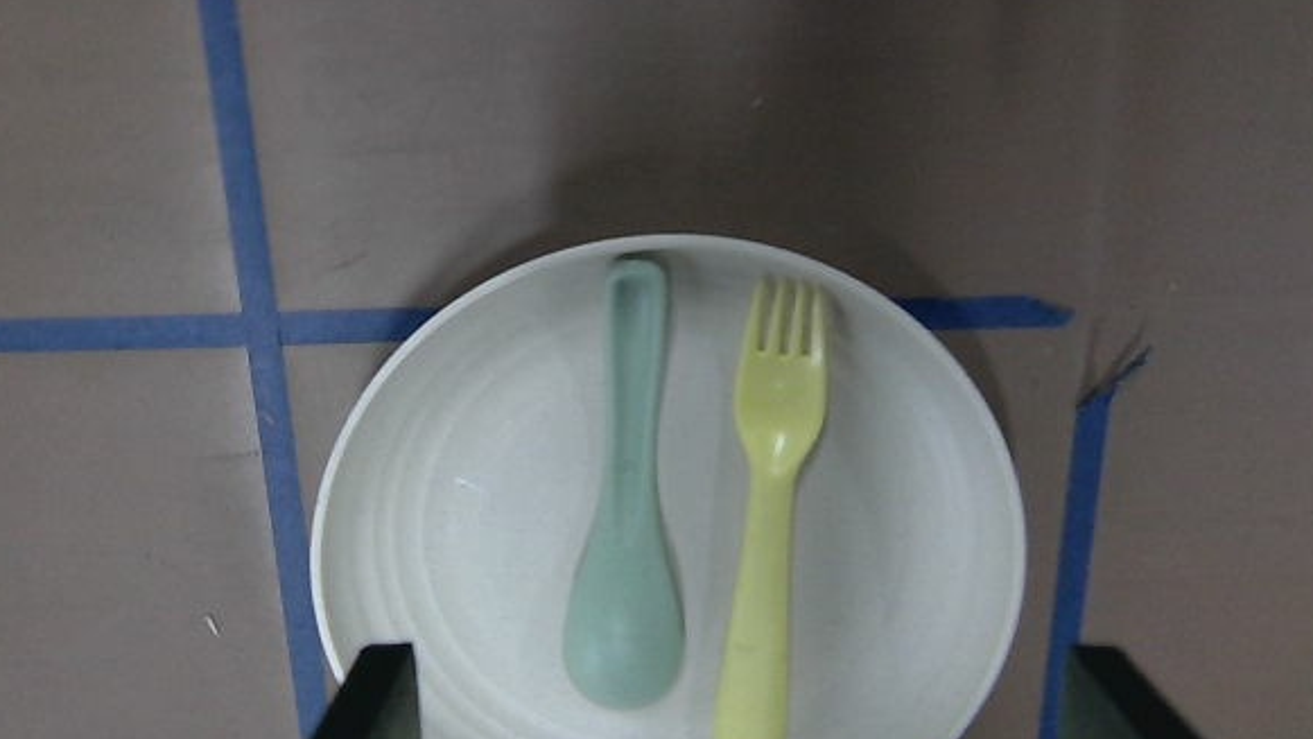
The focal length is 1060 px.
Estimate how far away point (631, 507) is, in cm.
32.2
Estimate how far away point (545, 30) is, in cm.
28.1
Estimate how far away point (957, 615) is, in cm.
33.2
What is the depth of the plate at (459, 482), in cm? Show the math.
Physical size ≈ 20.0 cm
Opposite edges: (312, 552), (1022, 552)
Size in pixels = 1022 - 312 = 710 px
Distance = focal length · physical size / size in pixels = 1060 · 20.0 / 710 = 29.9 cm
